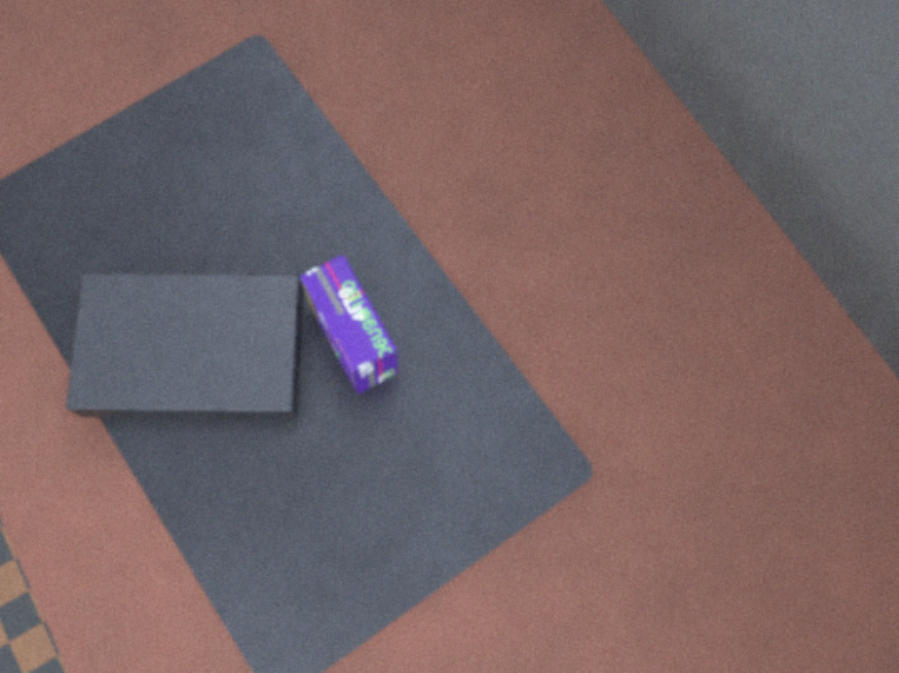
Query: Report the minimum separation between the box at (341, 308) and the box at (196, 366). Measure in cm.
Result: 0.5
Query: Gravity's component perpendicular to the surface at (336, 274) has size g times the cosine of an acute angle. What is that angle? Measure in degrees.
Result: 0
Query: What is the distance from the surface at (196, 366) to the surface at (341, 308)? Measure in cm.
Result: 9.9
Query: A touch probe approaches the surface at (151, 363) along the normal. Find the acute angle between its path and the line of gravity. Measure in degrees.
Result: 0
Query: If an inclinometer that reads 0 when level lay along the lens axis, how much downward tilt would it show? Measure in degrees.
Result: 71
